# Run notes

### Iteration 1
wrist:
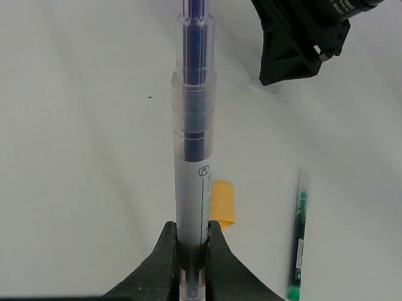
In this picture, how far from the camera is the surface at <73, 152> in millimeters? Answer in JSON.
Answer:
{"answer_mm": 324}

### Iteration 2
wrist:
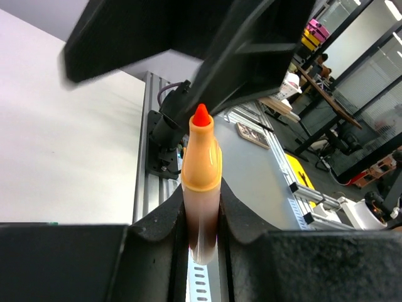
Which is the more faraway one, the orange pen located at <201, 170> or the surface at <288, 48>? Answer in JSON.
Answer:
{"answer": "surface at <288, 48>"}
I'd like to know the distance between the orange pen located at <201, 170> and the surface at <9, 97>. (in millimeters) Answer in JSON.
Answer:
{"answer_mm": 459}
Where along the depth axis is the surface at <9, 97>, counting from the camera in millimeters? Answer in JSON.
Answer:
{"answer_mm": 399}
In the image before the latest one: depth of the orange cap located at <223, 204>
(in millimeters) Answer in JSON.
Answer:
{"answer_mm": 335}
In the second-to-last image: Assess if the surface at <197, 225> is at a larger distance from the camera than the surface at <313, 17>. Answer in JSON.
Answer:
{"answer": false}
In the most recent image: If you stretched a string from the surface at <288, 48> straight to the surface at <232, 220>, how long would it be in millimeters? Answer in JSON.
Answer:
{"answer_mm": 86}
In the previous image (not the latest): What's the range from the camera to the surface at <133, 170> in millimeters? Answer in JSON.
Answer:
{"answer_mm": 336}
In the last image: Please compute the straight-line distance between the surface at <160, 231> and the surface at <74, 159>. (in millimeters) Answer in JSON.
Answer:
{"answer_mm": 381}
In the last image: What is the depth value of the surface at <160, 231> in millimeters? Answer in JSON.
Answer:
{"answer_mm": 71}
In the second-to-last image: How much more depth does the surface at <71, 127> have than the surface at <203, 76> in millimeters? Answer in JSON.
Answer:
{"answer_mm": 247}
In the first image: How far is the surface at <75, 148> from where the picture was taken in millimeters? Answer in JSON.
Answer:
{"answer_mm": 327}
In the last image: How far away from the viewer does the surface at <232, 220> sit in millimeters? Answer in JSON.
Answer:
{"answer_mm": 85}
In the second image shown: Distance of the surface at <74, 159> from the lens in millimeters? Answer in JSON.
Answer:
{"answer_mm": 397}
